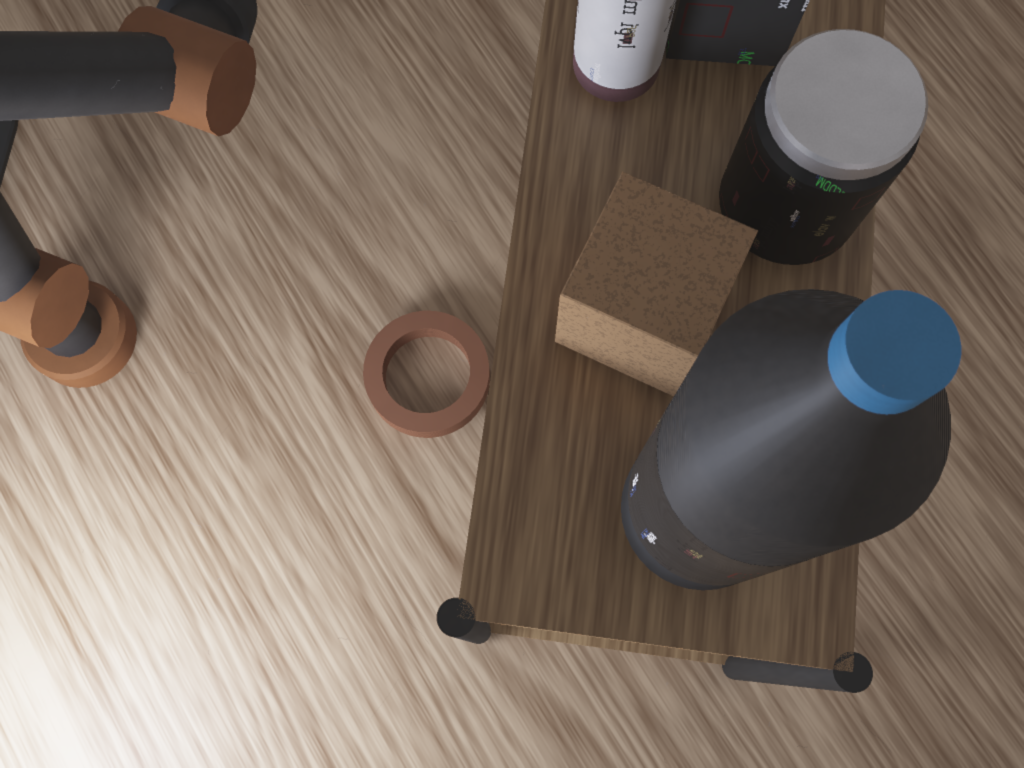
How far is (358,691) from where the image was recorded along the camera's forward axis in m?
0.842

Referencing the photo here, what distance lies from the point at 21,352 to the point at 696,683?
0.655 m

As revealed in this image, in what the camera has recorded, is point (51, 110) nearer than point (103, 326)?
Yes

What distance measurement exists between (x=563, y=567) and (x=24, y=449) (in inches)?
22.29

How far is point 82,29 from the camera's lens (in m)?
1.003

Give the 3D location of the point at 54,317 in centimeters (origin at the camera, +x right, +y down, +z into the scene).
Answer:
(-35.1, -5.1, 78.8)

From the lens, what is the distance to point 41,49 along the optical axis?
637 mm

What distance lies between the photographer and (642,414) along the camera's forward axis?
0.582 metres

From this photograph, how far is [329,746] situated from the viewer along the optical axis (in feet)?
2.728

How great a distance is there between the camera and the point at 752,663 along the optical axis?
0.736m

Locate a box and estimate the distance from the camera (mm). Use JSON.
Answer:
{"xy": [651, 283], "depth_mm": 516}

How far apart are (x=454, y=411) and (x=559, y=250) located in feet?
0.980

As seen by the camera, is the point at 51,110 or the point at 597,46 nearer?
the point at 597,46

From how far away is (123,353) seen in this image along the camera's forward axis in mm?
898

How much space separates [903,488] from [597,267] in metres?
0.234

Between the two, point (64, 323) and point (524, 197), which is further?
point (64, 323)

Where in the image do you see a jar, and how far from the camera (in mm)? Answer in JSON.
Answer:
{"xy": [823, 143], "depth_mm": 489}

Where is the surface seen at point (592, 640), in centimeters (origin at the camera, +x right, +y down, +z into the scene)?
(6.6, 21.0, 83.9)

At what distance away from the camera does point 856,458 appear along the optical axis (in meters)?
0.299
